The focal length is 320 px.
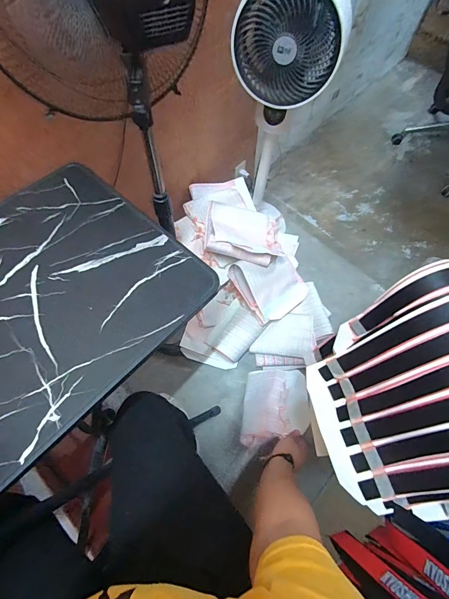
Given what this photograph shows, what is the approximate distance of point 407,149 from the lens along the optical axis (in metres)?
1.48

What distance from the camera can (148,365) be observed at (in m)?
1.03

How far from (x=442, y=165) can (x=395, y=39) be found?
2.324ft

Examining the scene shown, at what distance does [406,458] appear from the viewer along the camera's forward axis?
1.373 feet

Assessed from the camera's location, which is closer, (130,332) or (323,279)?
(130,332)

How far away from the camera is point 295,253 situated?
1244mm

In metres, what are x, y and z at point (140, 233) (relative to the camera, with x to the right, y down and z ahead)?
(-0.139, -0.110, 0.527)

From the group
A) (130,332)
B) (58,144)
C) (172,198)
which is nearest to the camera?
(130,332)

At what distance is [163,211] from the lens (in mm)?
758

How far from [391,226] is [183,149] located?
0.92m

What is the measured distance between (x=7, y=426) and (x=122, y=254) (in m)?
0.28

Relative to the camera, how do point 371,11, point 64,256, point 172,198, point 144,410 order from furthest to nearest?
point 371,11
point 172,198
point 144,410
point 64,256

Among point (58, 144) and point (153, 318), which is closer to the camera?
point (153, 318)

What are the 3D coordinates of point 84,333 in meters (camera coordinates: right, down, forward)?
(-0.198, 0.048, 0.453)

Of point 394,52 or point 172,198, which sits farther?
point 394,52

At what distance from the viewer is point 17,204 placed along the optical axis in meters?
0.54

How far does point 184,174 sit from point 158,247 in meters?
0.62

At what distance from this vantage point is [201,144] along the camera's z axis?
1027 mm

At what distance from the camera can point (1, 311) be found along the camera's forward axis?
45.6 centimetres

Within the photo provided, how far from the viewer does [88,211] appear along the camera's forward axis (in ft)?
1.78

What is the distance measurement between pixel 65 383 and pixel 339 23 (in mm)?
767

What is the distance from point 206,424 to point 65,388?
70.0cm

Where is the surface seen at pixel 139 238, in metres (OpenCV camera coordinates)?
(-0.139, -0.100, 0.524)
